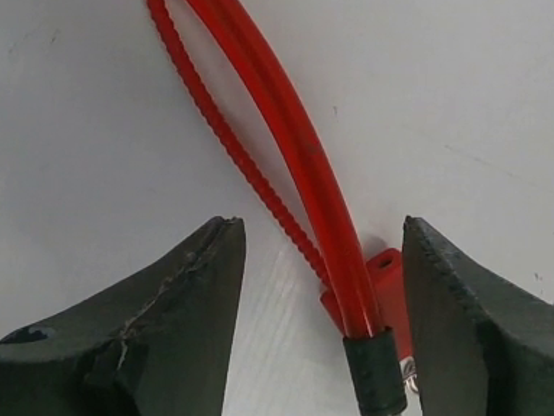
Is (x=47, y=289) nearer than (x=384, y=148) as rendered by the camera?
Yes

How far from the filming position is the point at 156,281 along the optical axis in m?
0.10

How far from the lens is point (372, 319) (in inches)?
7.13

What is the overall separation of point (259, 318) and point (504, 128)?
11.8 centimetres

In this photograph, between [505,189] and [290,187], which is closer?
[290,187]

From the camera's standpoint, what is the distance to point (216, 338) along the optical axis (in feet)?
0.39

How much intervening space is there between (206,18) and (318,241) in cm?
7.7

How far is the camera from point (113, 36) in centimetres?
17.5

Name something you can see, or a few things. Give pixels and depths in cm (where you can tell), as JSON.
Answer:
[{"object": "red cable", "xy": [236, 47]}, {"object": "black ferrule", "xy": [373, 365], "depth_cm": 17.9}]

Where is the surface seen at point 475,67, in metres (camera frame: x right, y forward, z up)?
(0.076, 0.208, 0.054)

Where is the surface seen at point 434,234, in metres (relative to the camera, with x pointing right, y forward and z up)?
(0.035, 0.124, -0.006)

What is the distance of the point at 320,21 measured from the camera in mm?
191

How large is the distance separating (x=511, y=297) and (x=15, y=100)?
14.9 centimetres

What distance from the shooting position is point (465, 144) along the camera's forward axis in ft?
0.70

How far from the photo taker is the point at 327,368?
0.694 ft

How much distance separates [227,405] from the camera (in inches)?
8.03

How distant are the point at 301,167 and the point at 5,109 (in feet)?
0.29

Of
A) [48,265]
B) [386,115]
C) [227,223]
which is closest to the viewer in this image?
[227,223]
